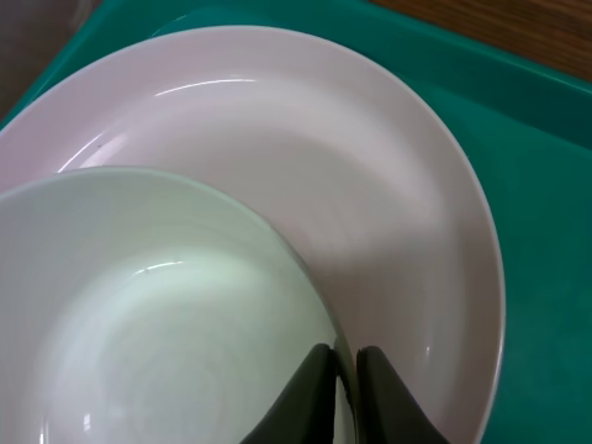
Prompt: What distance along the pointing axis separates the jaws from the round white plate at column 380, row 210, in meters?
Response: 0.055

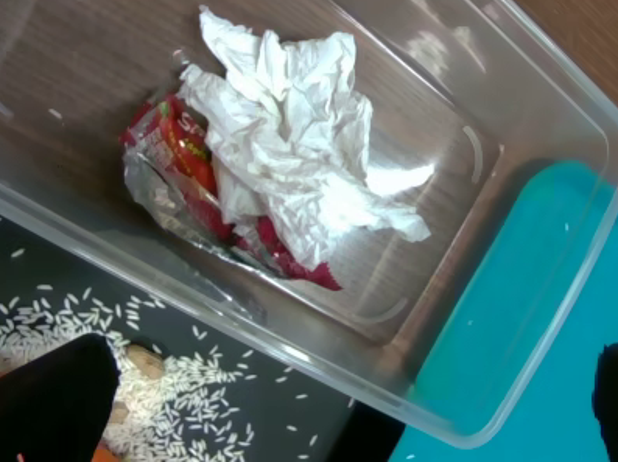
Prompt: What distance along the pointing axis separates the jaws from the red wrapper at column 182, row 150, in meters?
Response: 0.163

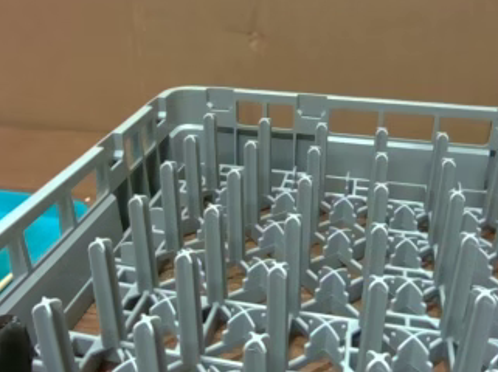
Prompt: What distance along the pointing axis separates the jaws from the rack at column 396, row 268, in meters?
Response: 0.247

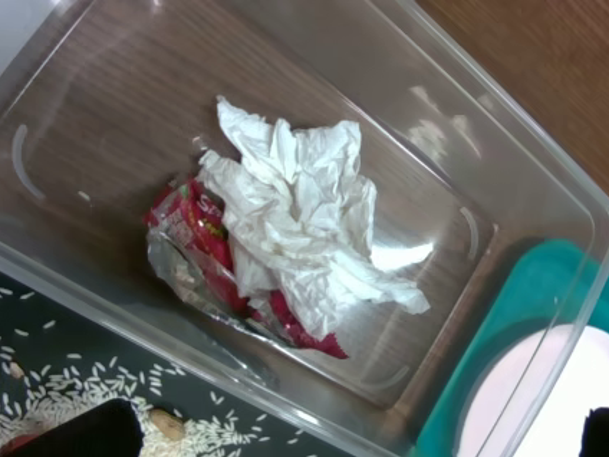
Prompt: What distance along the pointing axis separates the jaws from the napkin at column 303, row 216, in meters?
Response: 0.179

